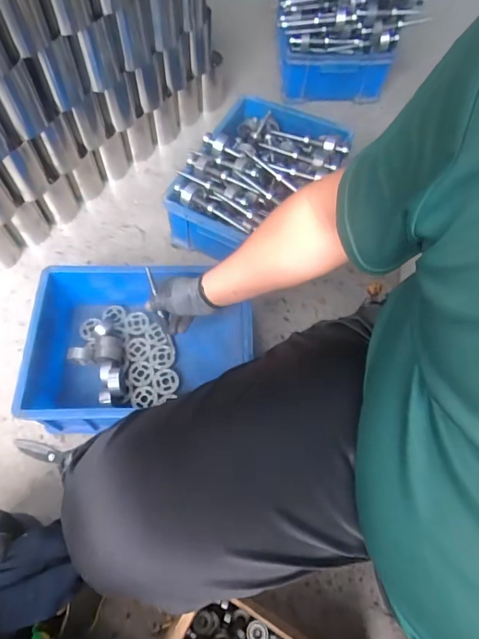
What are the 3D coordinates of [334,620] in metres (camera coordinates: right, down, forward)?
(0.149, 0.481, 0.694)

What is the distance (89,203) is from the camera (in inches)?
40.37

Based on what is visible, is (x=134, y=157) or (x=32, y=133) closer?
(x=32, y=133)

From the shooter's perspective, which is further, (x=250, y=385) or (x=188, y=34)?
(x=188, y=34)

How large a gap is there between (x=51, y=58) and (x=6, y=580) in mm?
836

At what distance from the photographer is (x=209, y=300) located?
65.1 cm

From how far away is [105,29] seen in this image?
0.767m

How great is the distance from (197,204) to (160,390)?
0.392 m

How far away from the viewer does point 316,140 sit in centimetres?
93.1

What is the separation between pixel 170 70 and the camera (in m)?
0.986

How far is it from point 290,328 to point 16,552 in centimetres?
62.3

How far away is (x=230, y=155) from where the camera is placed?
89.3 centimetres

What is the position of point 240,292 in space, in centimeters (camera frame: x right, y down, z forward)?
(-0.1, -4.1, 61.1)

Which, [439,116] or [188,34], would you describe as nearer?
[439,116]

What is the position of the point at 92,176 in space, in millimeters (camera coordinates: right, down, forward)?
(-369, -356, 1002)

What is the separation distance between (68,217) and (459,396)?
970 millimetres

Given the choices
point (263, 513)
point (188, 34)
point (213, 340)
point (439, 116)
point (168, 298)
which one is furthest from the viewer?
point (188, 34)

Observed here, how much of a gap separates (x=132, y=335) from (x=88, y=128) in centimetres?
48.2

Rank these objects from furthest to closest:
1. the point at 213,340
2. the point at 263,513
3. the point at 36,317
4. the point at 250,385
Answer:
the point at 213,340, the point at 36,317, the point at 250,385, the point at 263,513

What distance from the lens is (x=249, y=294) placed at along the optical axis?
0.614m

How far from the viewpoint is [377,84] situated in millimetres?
1157

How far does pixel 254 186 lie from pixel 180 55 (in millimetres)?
421

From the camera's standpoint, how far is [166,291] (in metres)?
0.673
